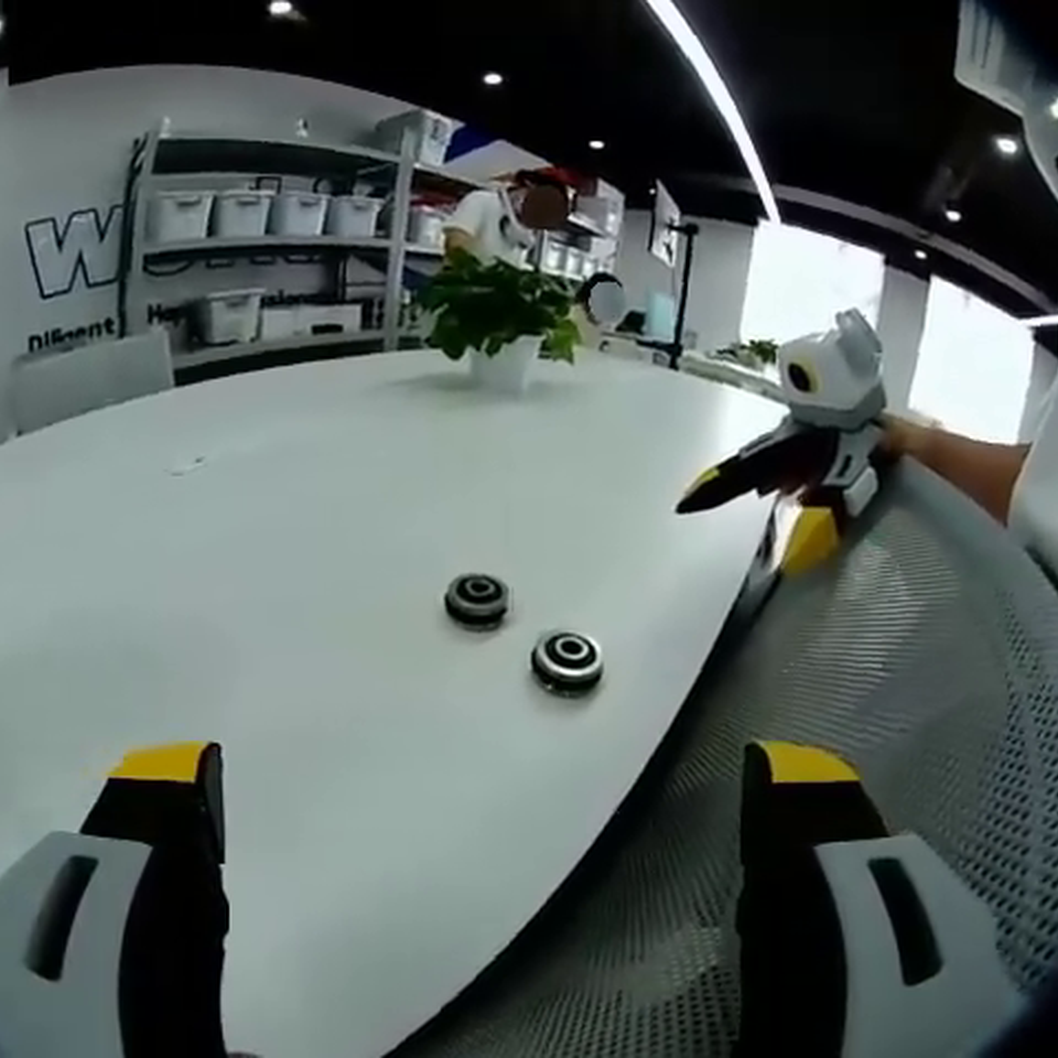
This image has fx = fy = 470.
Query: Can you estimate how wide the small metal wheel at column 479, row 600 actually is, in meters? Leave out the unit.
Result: 0.041
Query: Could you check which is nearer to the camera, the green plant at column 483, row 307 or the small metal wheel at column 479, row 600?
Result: small metal wheel
